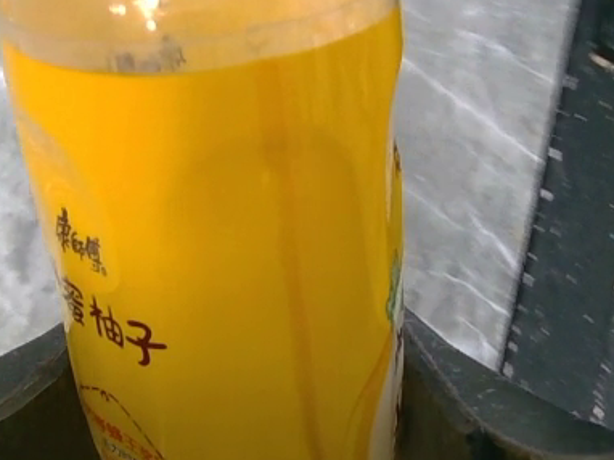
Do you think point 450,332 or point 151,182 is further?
point 450,332

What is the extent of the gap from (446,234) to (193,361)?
9.07 inches

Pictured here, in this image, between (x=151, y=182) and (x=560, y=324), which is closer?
(x=151, y=182)

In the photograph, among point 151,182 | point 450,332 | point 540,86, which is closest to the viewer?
point 151,182

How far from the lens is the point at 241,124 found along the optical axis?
0.193 ft

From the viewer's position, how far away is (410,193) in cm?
29.1

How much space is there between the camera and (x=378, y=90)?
0.068 meters

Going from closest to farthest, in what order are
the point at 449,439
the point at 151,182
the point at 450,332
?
1. the point at 151,182
2. the point at 449,439
3. the point at 450,332

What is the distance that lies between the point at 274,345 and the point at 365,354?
0.015 metres

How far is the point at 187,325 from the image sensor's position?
0.226ft

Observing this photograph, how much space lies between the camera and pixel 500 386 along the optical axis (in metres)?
0.092

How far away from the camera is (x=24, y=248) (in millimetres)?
273

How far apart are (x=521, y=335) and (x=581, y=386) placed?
0.033 meters

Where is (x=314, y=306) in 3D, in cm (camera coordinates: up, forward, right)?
(-0.9, 7.3, 0.1)

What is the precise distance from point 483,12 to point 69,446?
0.288 m

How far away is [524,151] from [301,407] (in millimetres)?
250

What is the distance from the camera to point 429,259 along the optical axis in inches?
11.24

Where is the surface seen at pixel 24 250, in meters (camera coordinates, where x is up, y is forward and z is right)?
(-0.009, 0.273, -0.125)

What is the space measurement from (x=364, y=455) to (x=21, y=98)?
0.067m

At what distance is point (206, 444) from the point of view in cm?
7.9

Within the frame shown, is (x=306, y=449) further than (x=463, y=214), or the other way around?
(x=463, y=214)

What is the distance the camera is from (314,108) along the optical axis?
6.1cm

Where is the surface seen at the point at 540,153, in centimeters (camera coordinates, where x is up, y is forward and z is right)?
(3.6, 30.0, 11.0)
